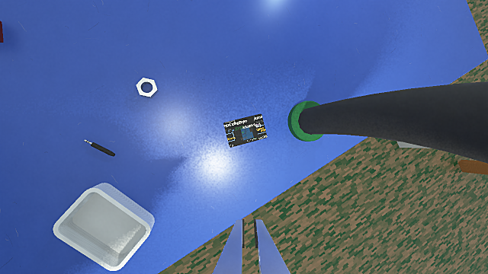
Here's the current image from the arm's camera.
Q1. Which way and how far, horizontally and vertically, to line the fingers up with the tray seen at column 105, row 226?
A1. Left by 10.0 inches, down by 5.6 inches

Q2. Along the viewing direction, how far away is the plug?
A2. 15.6 inches

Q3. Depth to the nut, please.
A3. 16.2 inches

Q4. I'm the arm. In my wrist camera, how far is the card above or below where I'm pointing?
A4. Up by 0.4 inches

